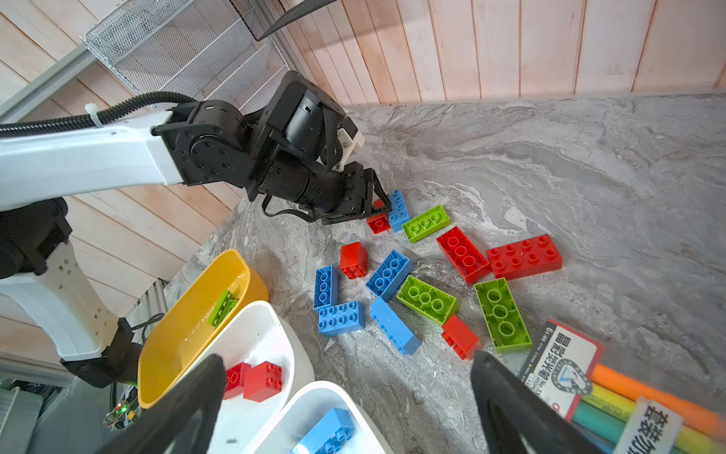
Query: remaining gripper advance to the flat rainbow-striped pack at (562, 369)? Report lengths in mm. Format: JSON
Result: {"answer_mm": 76}
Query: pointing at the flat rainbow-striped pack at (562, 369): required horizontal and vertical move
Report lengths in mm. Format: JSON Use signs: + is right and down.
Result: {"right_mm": 186, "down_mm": 114}
